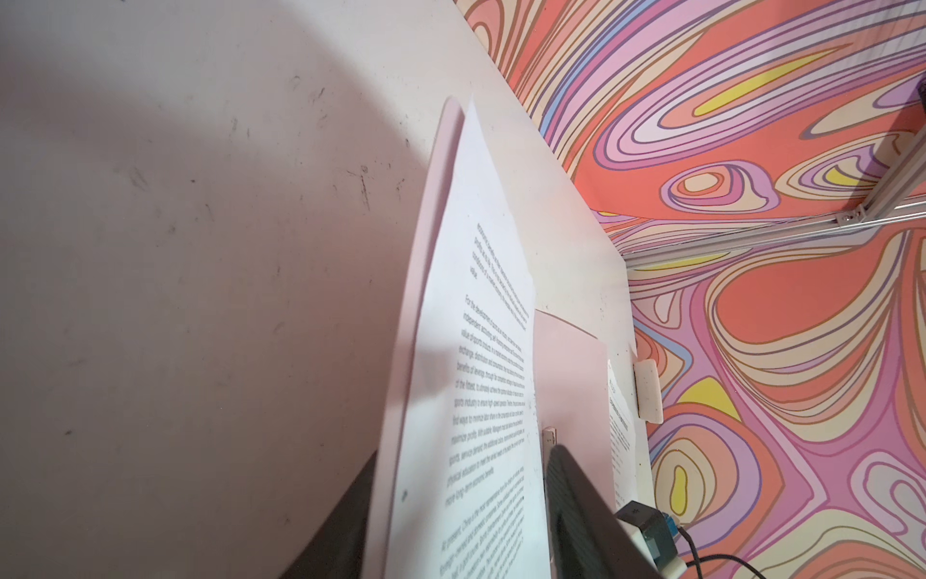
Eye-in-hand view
Find the depth of the pale pink plastic folder @ (374, 561). Use m.

0.059

left/right distance from the fingertips to the pale pink plastic folder @ (374, 561)
Use m. Count right as positive.

-0.016

